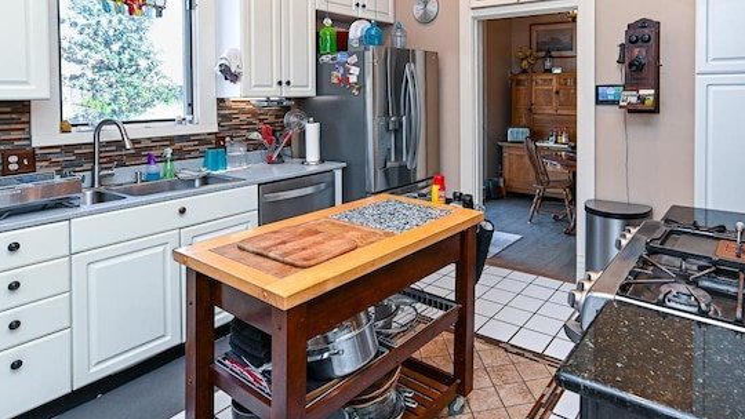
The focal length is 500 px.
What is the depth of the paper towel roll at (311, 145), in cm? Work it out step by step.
Edge pixels: (312, 121), (312, 164)
Physical size ≈ 32.6 cm
Size in the image = 164 - 121 = 43 px
Depth = focal length * physical size / size in the image = 500 * 32.6 / 43 = 379.1 cm
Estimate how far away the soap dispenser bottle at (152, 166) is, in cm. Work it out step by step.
Edge pixels: (152, 152), (149, 181)
Physical size ≈ 17.5 cm
Size in the image = sqrt((152 - 149)^2 + (181 - 152)^2) = 29 px
Depth = focal length * physical size / size in the image = 500 * 17.5 / 29 = 301.7 cm
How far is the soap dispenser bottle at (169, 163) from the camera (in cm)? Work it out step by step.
Edge pixels: (169, 147), (169, 179)
Physical size ≈ 19.3 cm
Size in the image = 179 - 147 = 32 px
Depth = focal length * physical size / size in the image = 500 * 19.3 / 32 = 301.6 cm
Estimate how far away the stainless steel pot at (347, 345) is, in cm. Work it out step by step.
Edge pixels: (308, 370), (377, 333)
Physical size ≈ 25.4 cm
Size in the image = sqrt((377 - 308)^2 + (370 - 333)^2) = 78 px
Depth = focal length * physical size / size in the image = 500 * 25.4 / 78 = 162.8 cm
